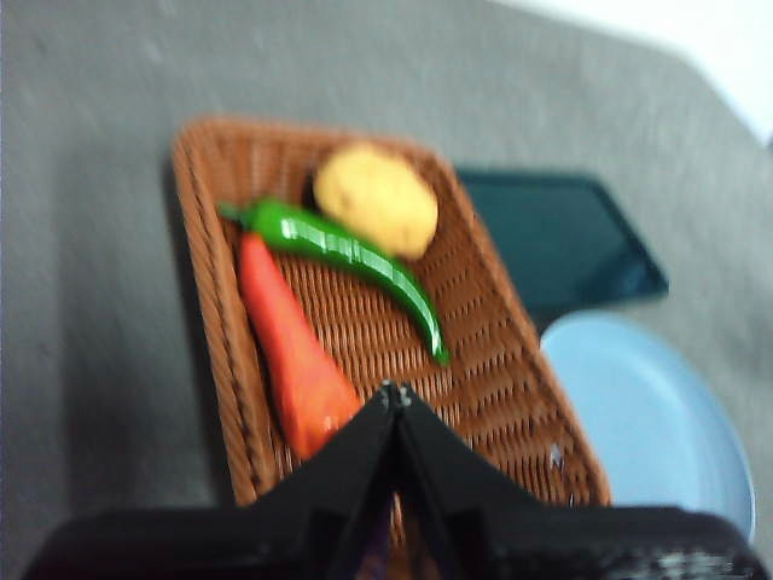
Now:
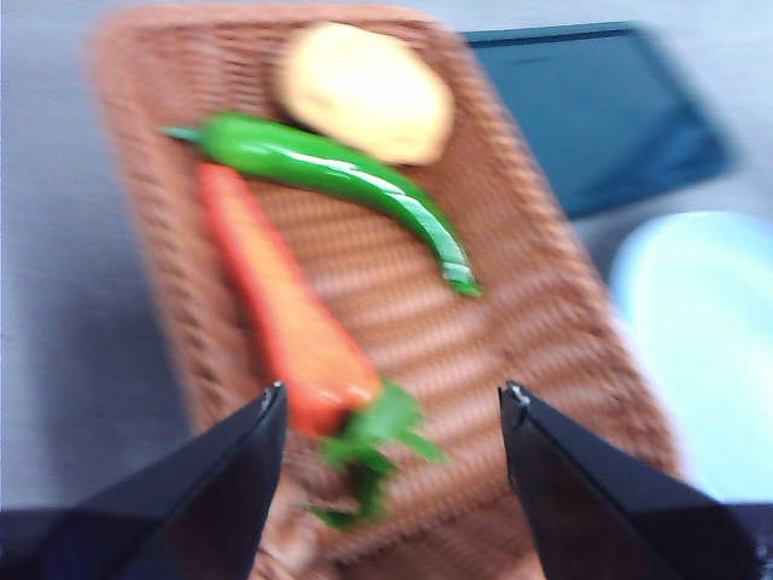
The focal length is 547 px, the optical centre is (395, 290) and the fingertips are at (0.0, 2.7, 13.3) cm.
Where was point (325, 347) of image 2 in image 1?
[323, 382]
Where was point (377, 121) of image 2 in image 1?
[383, 220]
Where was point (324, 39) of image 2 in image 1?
[352, 159]
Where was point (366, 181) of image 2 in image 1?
[369, 263]
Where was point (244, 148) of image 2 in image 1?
[277, 226]
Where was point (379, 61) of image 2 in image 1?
[390, 177]
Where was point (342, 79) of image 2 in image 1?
[362, 187]
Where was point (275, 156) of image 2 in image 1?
[301, 236]
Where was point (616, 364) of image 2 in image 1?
[561, 425]
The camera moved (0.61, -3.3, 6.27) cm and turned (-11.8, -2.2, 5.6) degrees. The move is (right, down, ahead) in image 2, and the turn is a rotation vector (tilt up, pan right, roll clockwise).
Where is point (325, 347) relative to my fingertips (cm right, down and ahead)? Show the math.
Match in image 1: (323, 382)
Lens distortion: small
Without the rotation = (323, 382) rotated by (11.8, 2.2, -5.6) degrees = (349, 274)
Disparity in y = 274 - 347 = -73 px
Pixels from centre = 274 - 290 = -16 px
Depth = (focal length * move down - pixels from centre * move ahead) / disparity = (547 * (-3.3) - (-16) * 6.27) / (-73) = (-1805.1 - (-100.32)) / (-73) = -1704.78 / (-73) = 23.4 cm
Right of the camera = (x - centre x) * depth / focal length = (325 - 395) * 23.4 / 547 = -3.0 cm
Down from the camera = (y - centre y) * depth / focal length = (347 - 290) * 23.4 / 547 = 2.4 cm
From the fingertips = (right, down, depth) - fingertips = (-3.0, 2.4, 23.4) - (0.0, 2.7, 13.3) = (-3.0, -0.3, 10.1) cm
Between the fingers? no
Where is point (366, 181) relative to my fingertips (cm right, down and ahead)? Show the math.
Match in image 1: (369, 263)
Lens distortion: small
Without the rotation = (369, 263) rotated by (11.8, 2.2, -5.6) degrees = (381, 149)
Disparity in y = 149 - 181 = -32 px
Pixels from centre = 149 - 290 = -141 px
Depth = (focal length * move down - pixels from centre * move ahead) / disparity = (547 * (-3.3) - (-141) * 6.27) / (-32) = (-1805.1 - (-884.07)) / (-32) = -921.03 / (-32) = 28.8 cm
Right of the camera = (x - centre x) * depth / focal length = (366 - 395) * 28.8 / 547 = -1.5 cm
Down from the camera = (y - centre y) * depth / focal length = (181 - 290) * 28.8 / 547 = -5.7 cm
From the fingertips = (right, down, depth) - fingertips = (-1.5, -5.7, 28.8) - (0.0, 2.7, 13.3) = (-1.5, -8.4, 15.5) cm
Between the fingers? no
